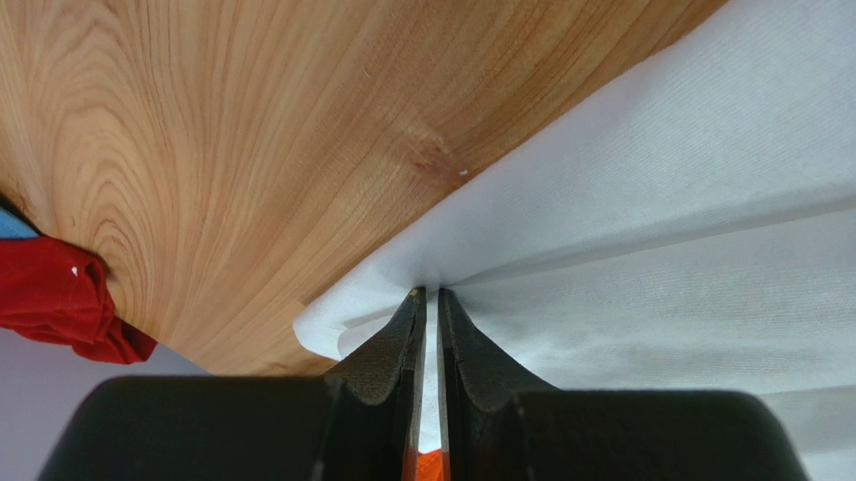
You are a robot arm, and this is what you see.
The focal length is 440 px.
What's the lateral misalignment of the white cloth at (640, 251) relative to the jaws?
Maybe 5.1 centimetres to the right.
